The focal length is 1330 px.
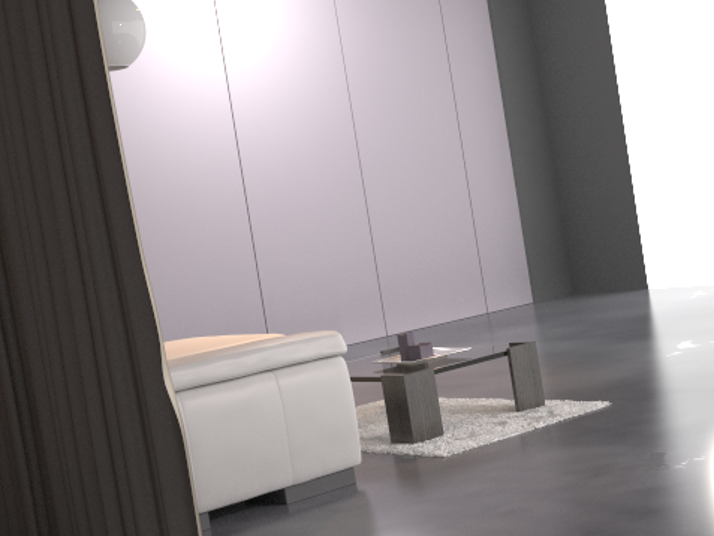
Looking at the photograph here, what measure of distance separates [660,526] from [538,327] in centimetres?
547

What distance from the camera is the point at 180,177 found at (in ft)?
29.6

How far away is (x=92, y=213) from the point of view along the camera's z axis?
7.04 feet

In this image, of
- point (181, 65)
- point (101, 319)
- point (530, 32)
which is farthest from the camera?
point (530, 32)

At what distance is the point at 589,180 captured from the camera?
10.7 metres

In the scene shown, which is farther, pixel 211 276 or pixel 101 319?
pixel 211 276

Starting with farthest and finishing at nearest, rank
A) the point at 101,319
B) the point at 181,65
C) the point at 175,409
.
1. the point at 181,65
2. the point at 101,319
3. the point at 175,409

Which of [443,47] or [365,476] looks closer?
[365,476]

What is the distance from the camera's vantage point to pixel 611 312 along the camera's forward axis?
8.99 meters

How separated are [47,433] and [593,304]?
7.67 metres

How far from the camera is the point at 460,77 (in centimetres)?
1045

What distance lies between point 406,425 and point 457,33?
233 inches

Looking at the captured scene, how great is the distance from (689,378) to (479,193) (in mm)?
5004

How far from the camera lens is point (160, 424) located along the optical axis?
6.78 feet

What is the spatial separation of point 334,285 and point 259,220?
2.48 feet

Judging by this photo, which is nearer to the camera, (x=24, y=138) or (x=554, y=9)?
(x=24, y=138)

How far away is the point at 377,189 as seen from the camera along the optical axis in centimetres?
993

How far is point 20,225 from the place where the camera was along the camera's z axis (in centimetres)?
240

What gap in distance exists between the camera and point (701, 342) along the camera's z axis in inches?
264

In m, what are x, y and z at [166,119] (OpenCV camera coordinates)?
(-1.25, -0.99, 8.98)

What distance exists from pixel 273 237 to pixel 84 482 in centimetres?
710

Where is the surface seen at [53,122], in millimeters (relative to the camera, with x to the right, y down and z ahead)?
(-496, -241, 2242)

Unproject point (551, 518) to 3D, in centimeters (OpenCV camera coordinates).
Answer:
(54, 69, 364)
